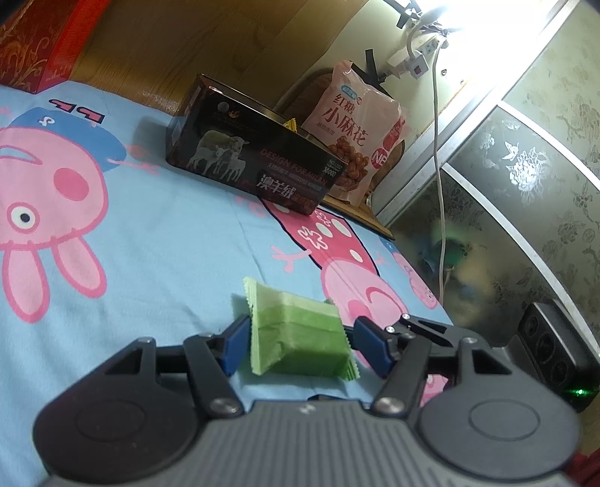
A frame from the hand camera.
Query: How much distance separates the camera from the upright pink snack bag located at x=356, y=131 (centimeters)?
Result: 46.0cm
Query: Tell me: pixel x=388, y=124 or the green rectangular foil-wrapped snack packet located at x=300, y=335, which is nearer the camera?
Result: The green rectangular foil-wrapped snack packet located at x=300, y=335
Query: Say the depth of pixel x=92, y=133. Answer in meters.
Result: 0.178m
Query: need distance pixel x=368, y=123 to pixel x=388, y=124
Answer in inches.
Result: 1.9in
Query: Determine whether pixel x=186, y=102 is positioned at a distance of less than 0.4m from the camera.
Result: Yes
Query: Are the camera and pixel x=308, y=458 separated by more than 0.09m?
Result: No
